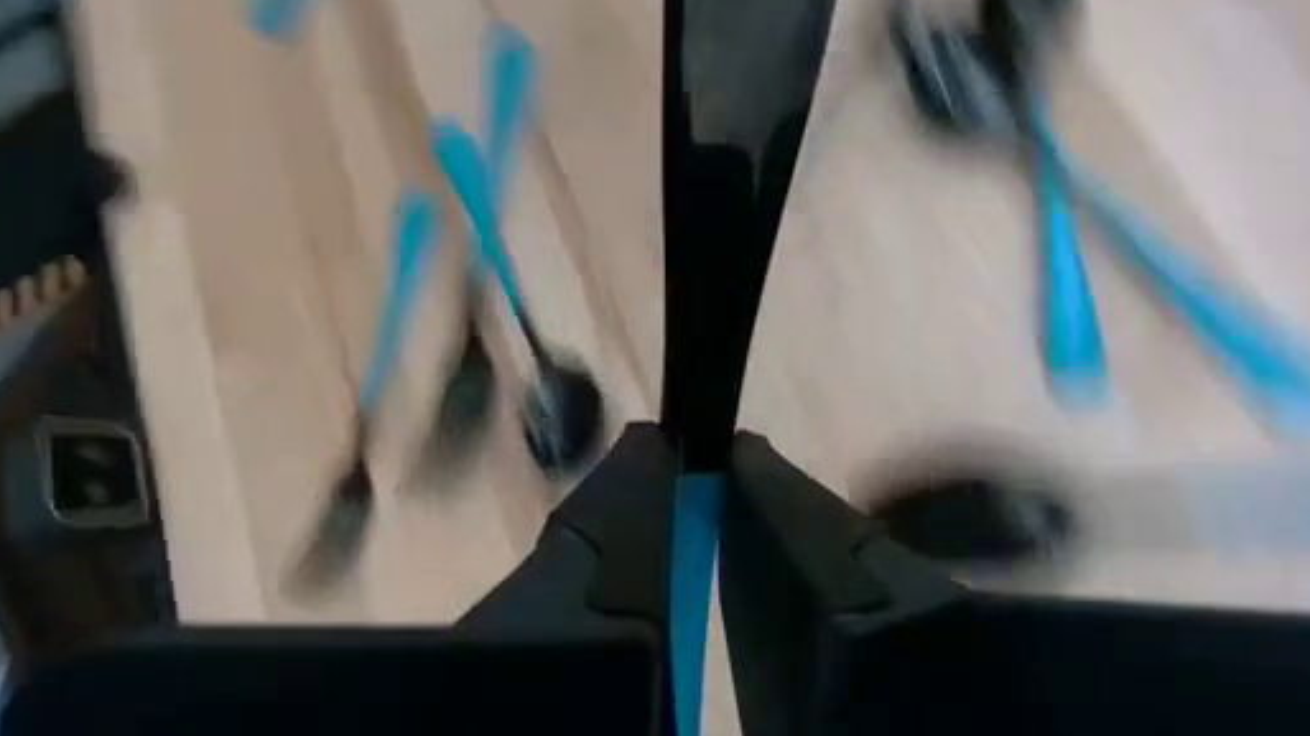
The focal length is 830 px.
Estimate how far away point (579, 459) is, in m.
0.309
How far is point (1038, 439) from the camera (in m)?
0.263
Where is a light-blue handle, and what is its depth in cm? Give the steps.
Position in the image: (414, 212)
Endpoints: (384, 391), (422, 192)
Apparent size = √((422 - 384)² + (391 - 192)²) = 203 px
Real size ≈ 8.8 cm
Distance from the camera = focal length · real size / apparent size = 830 · 8.8 / 203 = 36.0 cm
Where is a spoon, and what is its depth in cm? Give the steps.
Position in the image: (345, 513)
Endpoints: (327, 575), (427, 193)
Apparent size = √((427 - 327)² + (575 - 193)²) = 395 px
Real size ≈ 16.5 cm
Distance from the camera = focal length · real size / apparent size = 830 · 16.5 / 395 = 34.7 cm
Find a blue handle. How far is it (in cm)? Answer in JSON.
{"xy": [465, 169], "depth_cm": 35.7}
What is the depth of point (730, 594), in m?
0.078
